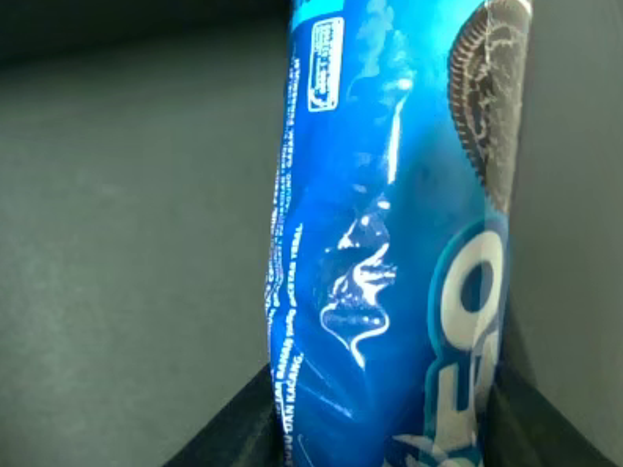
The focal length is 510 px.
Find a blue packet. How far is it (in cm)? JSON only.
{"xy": [389, 257], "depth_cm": 7.1}
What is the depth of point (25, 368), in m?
0.162
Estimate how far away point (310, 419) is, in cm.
7.2
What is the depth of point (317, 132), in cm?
7.6
